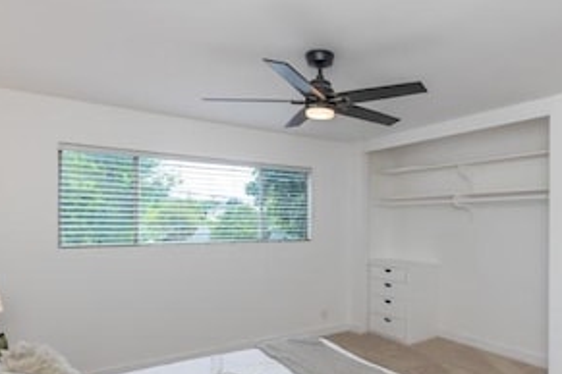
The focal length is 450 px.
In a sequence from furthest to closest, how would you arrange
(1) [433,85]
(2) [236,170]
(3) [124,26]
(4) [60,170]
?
(2) [236,170] → (4) [60,170] → (1) [433,85] → (3) [124,26]

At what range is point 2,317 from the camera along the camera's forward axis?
3839 mm

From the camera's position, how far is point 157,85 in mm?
3577

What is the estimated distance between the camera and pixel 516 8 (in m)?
2.02

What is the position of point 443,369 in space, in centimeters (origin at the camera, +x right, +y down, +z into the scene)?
(150, 167, 377)

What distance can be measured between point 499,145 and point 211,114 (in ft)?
9.26

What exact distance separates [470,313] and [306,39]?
349cm

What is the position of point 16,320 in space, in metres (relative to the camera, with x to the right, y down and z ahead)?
(-1.97, 1.07, 3.87)

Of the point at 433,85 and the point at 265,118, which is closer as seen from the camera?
the point at 433,85

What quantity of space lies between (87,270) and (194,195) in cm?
112

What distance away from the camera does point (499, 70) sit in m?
2.79

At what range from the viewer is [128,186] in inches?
173

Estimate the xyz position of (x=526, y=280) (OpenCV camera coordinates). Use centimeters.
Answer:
(240, 91, 393)

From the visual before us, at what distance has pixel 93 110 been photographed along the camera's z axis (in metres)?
4.20

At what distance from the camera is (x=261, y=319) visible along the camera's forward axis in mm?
4794

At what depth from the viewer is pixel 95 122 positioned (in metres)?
4.20

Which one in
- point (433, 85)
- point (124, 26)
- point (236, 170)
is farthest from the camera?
point (236, 170)

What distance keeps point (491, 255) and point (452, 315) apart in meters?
0.86

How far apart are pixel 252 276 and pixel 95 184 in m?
1.68

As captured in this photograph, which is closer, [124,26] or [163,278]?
[124,26]

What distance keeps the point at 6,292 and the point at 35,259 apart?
30cm

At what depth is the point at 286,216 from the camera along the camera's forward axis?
5137 millimetres

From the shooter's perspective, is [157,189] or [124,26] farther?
[157,189]
